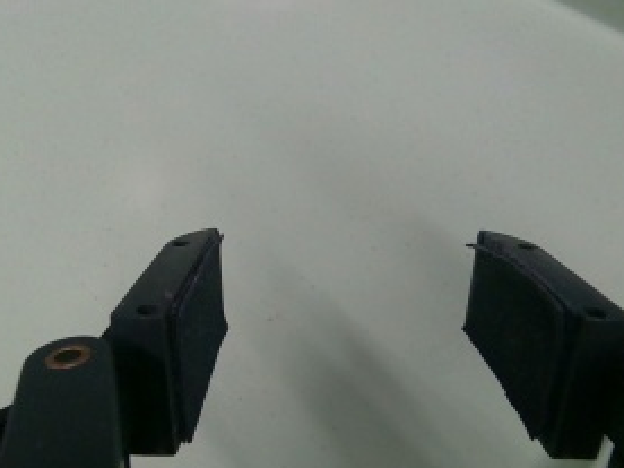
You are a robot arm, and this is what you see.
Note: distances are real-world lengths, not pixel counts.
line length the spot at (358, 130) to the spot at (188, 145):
61 mm
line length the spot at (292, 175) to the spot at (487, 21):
101 mm
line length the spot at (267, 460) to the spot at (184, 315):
78 mm
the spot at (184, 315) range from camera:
76 mm
